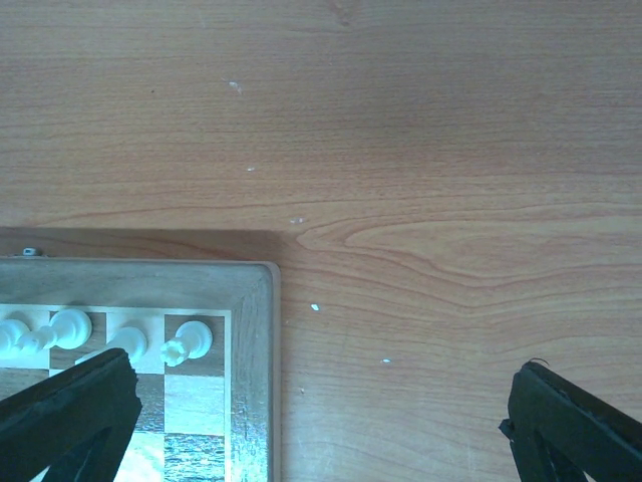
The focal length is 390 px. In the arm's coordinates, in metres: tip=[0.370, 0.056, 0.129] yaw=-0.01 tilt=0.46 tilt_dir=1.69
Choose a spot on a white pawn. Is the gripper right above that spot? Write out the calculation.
White pawn: at (193, 341)
Where the gripper would land: (341, 304)
Error right in the picture ≈ -0.068 m
Error up in the picture ≈ -0.014 m
Picture right, in the arm's axes = (cos(yaw), sin(yaw)) = (cos(-0.01), sin(-0.01)) = (1.000, -0.010)
Picture up, in the arm's axes = (-sin(yaw), cos(yaw)) = (0.010, 1.000)
Move = error right · picture right + error up · picture up = -0.068 · (1.000, -0.010) + (-0.014) · (0.010, 1.000) = (-0.068, -0.013) m
Target = tip + move = (0.370, 0.056) + (-0.068, -0.013) = (0.302, 0.043) m
Distance to move = √((-0.068)² + (-0.013)²) = 0.069 m
Lined up (within 0.02 m)? 0.069 ≥ 0.02, so no
